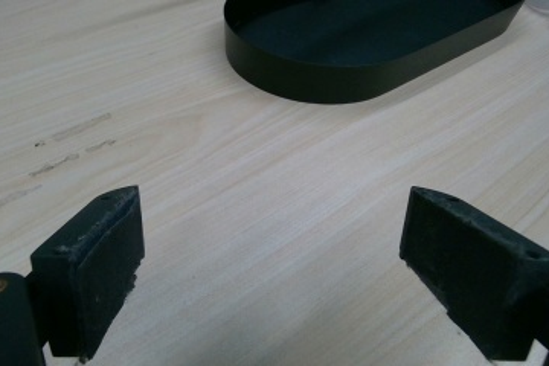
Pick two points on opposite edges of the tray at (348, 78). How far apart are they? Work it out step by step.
Physical size: about 19.7 cm
Edges: (226, 51), (465, 51)
Apparent size = 465 - 226 = 239 px
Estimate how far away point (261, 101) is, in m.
0.24
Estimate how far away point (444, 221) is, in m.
0.08
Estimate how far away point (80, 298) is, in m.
0.07
